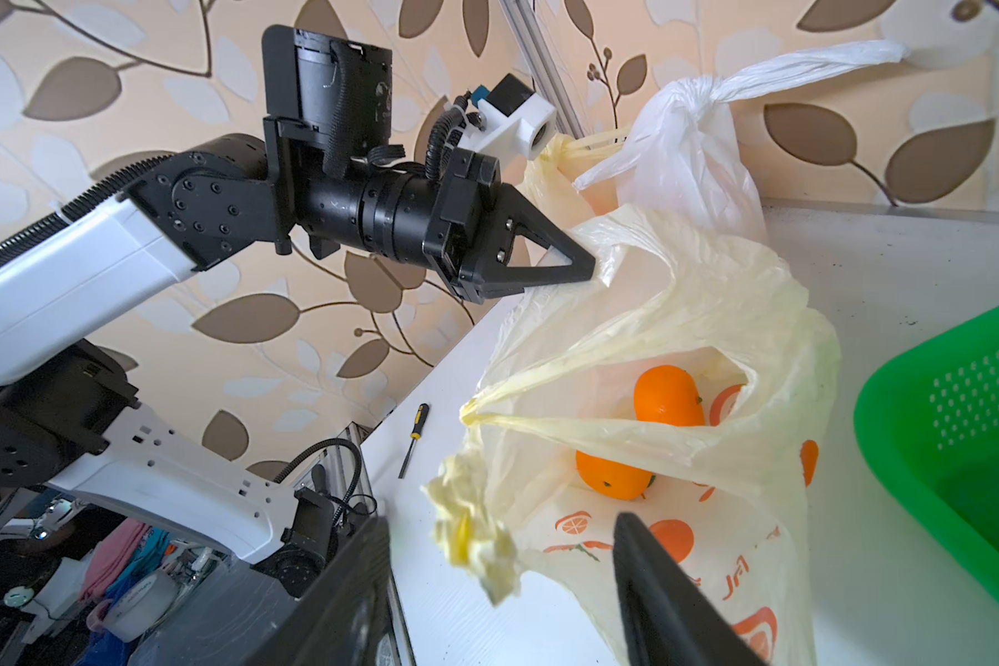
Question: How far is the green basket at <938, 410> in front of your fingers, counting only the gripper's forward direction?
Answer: approx. 14.8cm

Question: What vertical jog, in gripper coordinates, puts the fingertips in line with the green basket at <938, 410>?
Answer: 7.7cm down

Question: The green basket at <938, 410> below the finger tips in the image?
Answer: no

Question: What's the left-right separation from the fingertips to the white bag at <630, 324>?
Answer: 6.9cm to the right

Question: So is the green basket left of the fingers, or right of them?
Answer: right

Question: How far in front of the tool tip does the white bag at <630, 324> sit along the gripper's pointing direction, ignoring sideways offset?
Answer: approx. 11.5cm

